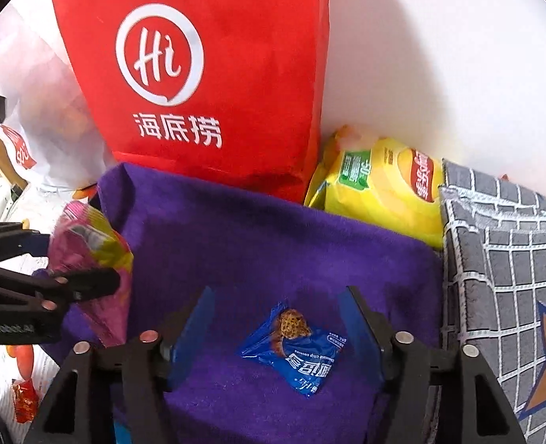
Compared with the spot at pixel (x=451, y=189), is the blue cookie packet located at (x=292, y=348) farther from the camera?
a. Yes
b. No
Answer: b.
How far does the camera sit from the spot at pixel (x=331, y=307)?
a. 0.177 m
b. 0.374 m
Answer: a.
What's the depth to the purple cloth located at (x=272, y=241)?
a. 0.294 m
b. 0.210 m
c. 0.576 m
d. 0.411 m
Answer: b.
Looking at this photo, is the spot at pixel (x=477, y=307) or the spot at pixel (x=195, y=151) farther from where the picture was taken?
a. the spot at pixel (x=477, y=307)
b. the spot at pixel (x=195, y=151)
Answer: b.
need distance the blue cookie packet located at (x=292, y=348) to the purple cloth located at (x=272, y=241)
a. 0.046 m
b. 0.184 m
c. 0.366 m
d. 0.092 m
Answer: d.
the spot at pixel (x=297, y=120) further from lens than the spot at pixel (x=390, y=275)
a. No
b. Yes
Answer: a.
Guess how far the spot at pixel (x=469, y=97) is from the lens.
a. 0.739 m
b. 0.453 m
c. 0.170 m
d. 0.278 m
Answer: c.
